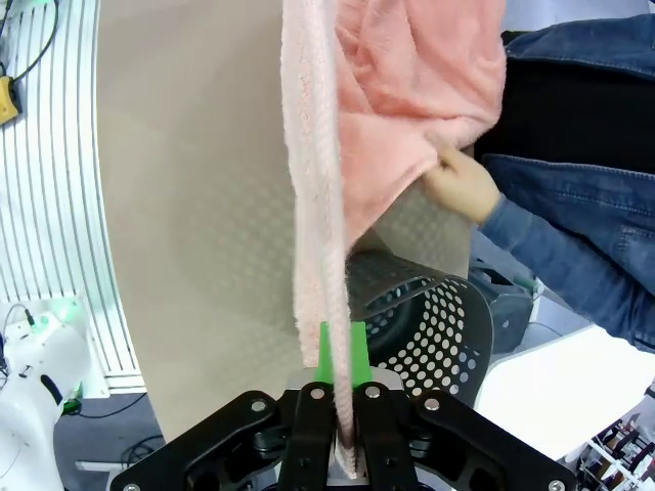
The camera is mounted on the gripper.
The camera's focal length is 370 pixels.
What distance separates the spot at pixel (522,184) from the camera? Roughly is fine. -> Approx. 49 centimetres.
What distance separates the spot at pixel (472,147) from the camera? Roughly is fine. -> Approx. 57 centimetres.
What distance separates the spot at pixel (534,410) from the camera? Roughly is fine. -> Approx. 87 centimetres.
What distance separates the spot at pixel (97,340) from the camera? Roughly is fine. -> Approx. 65 centimetres.
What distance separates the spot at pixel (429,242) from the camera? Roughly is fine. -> Approx. 62 centimetres.
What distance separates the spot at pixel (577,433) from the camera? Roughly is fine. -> Approx. 102 centimetres.
